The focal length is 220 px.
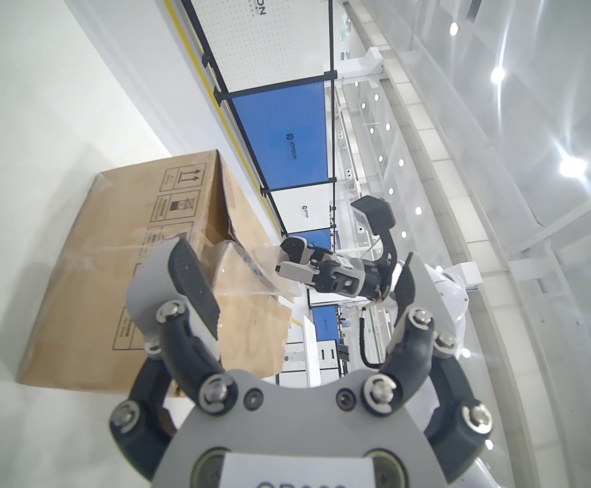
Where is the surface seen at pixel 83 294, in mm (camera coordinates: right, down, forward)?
(-195, 45, 187)

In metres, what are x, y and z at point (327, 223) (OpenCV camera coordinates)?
(0.520, -0.380, 4.166)

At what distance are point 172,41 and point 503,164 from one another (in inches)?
230.75

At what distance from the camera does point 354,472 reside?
4.4 centimetres

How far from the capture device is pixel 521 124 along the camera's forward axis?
3712mm

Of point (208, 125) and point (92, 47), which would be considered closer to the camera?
point (92, 47)

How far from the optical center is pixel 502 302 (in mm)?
4564

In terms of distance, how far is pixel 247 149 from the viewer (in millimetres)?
2611

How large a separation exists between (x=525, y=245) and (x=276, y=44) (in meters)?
5.58

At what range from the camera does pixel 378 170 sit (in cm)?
759.7

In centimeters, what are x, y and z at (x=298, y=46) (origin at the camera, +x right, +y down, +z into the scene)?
(-2.2, -163.2, 174.8)

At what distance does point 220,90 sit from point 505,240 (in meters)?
6.02

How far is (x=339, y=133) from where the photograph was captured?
7519mm

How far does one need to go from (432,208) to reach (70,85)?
6788mm

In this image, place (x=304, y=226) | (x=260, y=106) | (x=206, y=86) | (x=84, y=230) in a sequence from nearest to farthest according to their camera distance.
(x=84, y=230) < (x=206, y=86) < (x=260, y=106) < (x=304, y=226)

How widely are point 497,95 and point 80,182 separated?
6.32m

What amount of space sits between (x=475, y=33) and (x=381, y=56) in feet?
8.92

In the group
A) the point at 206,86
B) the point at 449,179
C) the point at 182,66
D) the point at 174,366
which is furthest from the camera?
the point at 449,179

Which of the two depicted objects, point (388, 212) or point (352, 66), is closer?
point (388, 212)

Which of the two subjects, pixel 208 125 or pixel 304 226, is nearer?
pixel 208 125

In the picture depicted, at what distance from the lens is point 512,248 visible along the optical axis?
4496mm

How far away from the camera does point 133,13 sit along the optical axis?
105.9cm

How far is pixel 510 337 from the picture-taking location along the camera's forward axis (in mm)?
4270
